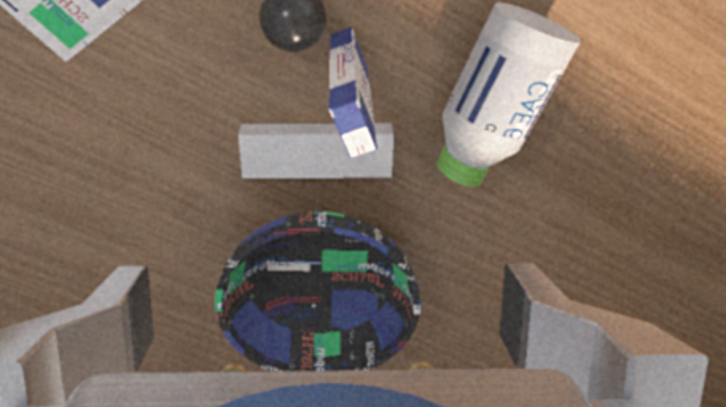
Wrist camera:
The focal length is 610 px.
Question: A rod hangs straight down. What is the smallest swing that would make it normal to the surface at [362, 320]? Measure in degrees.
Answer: 47

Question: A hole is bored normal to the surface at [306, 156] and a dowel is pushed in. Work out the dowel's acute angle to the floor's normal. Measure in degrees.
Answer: 0

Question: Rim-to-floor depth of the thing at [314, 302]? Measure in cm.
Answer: 4

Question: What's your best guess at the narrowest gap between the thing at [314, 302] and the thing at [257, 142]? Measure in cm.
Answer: 2

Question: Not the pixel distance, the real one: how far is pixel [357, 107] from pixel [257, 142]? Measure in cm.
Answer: 13

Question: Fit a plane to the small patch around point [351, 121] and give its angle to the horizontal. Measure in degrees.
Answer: 0

